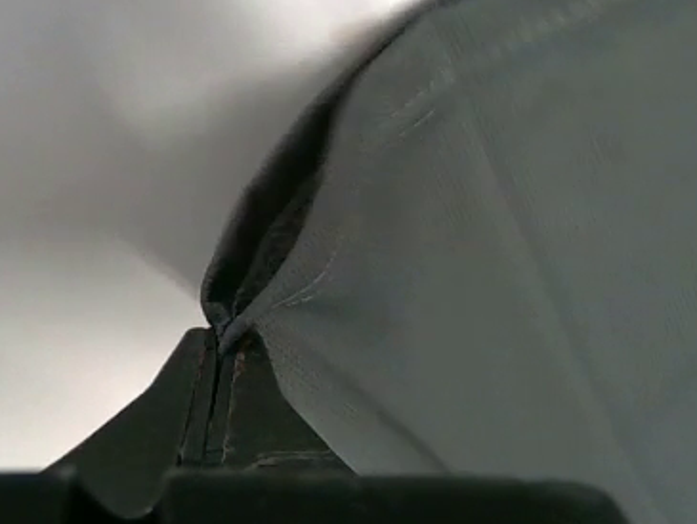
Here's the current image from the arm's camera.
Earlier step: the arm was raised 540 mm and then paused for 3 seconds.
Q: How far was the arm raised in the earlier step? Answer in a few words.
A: 540 mm
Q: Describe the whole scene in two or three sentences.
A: A dark gripper at the bottom of the view is pinching the edge of a piece of grey fabric. The fabric fills most of the right side, with creases spreading from the pinched spot. Behind it is a plain, pale background with a soft shadow.
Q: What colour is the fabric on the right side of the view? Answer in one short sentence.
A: The fabric is grey.
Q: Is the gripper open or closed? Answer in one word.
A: Closed
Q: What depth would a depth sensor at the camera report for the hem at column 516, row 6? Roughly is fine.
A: 6 inches.
